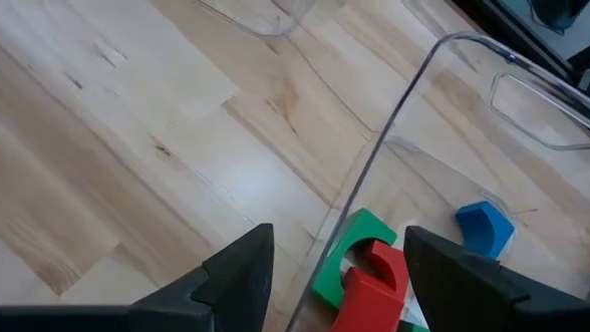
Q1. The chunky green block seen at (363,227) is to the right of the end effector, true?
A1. Yep

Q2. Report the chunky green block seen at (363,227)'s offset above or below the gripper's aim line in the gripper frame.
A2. Down 4.5 centimetres

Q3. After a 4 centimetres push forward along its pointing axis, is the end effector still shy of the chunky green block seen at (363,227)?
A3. Yep

